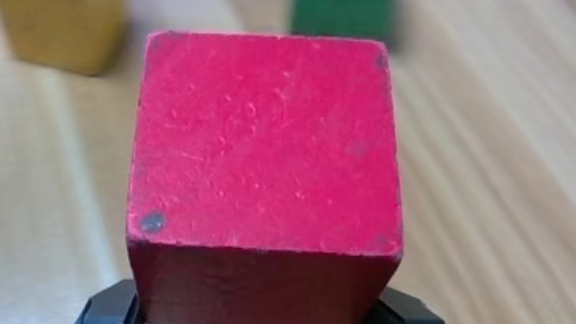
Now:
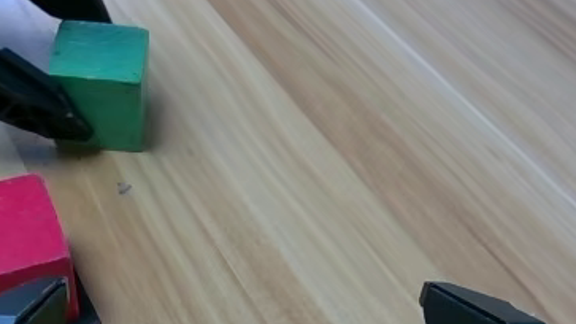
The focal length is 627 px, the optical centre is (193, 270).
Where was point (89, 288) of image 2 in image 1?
hidden
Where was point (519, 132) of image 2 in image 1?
out of view
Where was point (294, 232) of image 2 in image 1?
[565, 148]
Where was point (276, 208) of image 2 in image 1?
[544, 119]
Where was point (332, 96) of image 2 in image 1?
out of view
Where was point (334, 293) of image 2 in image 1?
out of view
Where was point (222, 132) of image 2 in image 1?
[477, 31]
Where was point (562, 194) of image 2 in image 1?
out of view
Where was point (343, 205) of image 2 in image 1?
out of view
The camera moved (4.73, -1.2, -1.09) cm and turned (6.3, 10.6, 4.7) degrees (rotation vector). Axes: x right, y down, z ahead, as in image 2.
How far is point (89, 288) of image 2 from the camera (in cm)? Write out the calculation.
Match in image 1: hidden, so can't triangulate
Estimated depth ≈ 24.3 cm
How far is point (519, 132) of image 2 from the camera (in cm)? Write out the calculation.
Match in image 1: out of view, so can't triangulate
Estimated depth ≈ 31.5 cm
